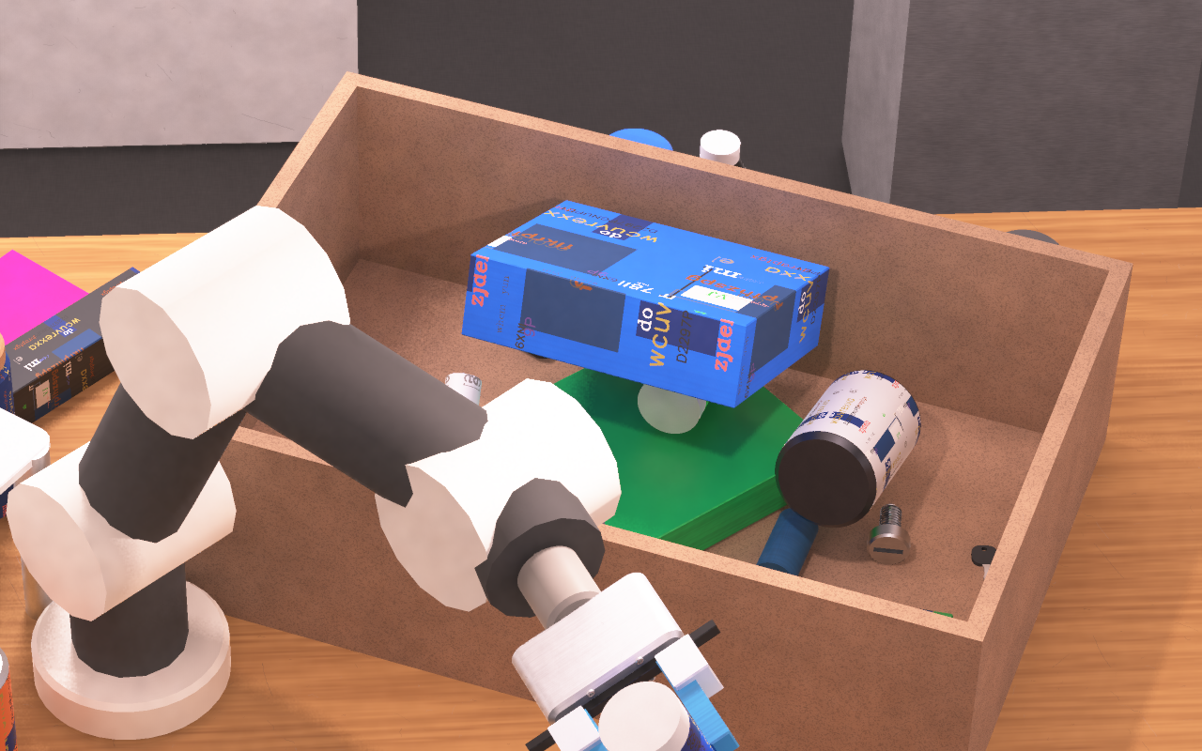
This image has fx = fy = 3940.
Looking through the camera, the cylinder @ (788, 544) is about 276 cm away.
The Euclidean distance from the can @ (848, 449) to the tile @ (30, 295) measures 67 cm.
By my estimate, the bolt @ (888, 537) is 277 cm from the camera.
The depth at the tile @ (30, 295) is 298 cm.
From the viewpoint of this photo, the can @ (848, 449) is 270 cm away.
The distance of the bolt @ (888, 537) from the cylinder @ (788, 544) is about 7 cm.
Subtracting the depth of the surface at (573, 523) from that of the surface at (576, 390) gives 51 cm.
From where the picture was taken, the surface at (363, 307) is about 298 cm away.
